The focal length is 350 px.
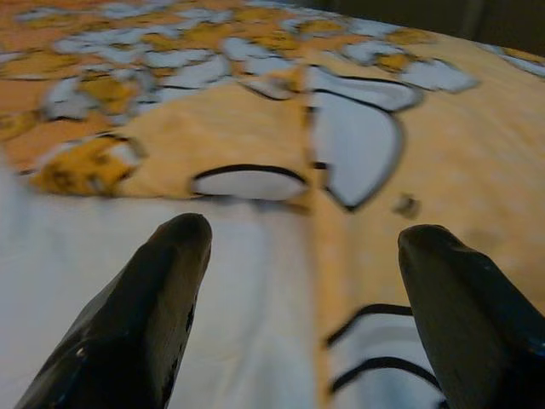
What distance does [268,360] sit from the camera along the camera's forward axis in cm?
21.2

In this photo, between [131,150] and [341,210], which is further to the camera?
[131,150]

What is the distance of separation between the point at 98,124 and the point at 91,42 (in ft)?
1.226

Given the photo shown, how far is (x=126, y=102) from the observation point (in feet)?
1.467

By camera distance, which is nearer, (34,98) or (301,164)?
(301,164)

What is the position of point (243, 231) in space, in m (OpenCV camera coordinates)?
(-0.026, 0.022, 0.288)

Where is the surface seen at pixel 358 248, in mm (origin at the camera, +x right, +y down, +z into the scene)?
(58, 30, 242)

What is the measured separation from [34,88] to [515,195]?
23.71 inches

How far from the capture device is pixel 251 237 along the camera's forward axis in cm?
28.3

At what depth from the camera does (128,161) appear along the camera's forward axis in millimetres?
335

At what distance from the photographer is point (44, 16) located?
32.23 inches

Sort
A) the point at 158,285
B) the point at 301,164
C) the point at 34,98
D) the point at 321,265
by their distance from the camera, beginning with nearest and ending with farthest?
the point at 158,285 < the point at 321,265 < the point at 301,164 < the point at 34,98

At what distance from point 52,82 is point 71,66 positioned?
0.213 feet

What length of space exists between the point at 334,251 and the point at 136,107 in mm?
329

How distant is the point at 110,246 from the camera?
0.936 ft

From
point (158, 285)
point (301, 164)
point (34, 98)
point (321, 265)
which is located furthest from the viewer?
point (34, 98)

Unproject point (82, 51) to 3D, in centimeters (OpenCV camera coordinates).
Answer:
(-34.4, -27.4, 61.6)

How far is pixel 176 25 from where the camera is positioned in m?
0.760

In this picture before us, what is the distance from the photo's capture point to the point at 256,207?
12.13 inches

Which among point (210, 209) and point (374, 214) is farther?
point (210, 209)

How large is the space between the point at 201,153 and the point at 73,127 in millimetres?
188

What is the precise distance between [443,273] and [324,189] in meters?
0.204

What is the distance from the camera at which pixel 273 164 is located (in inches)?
11.96
